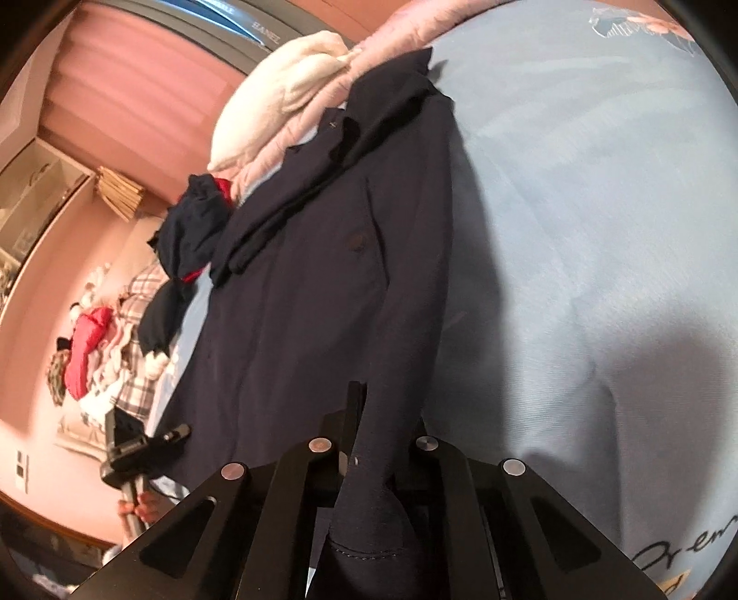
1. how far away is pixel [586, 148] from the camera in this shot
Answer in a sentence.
Pixel [586, 148] sits 0.092 m from the camera.
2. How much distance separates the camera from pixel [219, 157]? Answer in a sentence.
Measured from the camera, pixel [219, 157] is 0.646 m away.
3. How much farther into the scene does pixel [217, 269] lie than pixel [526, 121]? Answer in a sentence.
How much farther pixel [217, 269] is than pixel [526, 121] from the camera: 0.297 m.
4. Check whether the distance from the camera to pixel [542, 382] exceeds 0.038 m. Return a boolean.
true
